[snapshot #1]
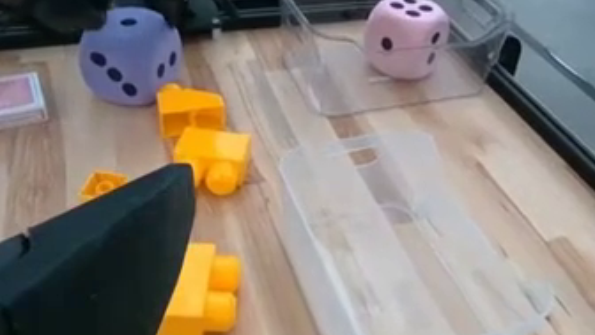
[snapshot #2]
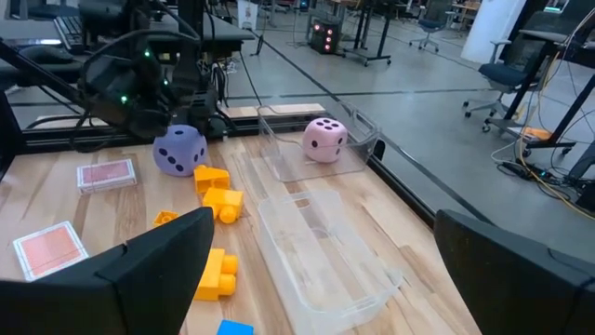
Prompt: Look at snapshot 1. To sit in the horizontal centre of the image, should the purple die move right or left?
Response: right

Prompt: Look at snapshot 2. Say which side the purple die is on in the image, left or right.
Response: left

